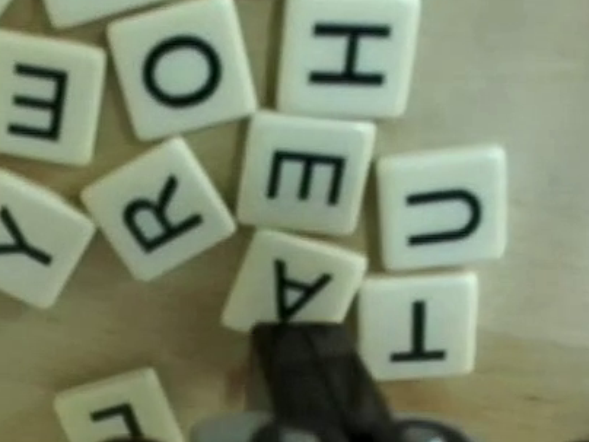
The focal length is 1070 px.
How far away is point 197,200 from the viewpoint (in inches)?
6.62

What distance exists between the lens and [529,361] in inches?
7.44

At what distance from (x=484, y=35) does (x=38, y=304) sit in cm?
8.0

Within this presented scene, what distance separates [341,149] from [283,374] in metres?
0.037

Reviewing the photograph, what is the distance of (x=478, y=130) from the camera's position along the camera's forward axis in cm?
17.2

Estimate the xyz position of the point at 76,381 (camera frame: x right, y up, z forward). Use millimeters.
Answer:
(-38, -28, 183)

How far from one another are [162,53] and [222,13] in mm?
10

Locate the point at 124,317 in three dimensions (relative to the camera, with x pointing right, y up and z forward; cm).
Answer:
(-2.9, -1.6, 17.9)

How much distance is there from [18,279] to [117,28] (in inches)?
1.73

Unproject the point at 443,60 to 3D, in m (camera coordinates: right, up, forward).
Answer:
(0.021, 0.024, 0.167)

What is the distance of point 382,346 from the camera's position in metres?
0.181

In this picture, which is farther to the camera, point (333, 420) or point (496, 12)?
point (496, 12)

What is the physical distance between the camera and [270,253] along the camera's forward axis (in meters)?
0.174

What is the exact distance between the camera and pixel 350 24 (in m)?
0.159

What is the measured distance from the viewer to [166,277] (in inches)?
6.97

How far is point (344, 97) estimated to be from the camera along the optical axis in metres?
0.164

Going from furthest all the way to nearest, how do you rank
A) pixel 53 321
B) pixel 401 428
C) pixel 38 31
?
1. pixel 53 321
2. pixel 38 31
3. pixel 401 428

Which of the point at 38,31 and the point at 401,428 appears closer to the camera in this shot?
the point at 401,428

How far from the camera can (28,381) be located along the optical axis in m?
0.182

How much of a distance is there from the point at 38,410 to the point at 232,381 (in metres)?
0.035

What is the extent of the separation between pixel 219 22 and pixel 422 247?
0.048 meters

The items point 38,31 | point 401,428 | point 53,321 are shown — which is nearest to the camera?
point 401,428
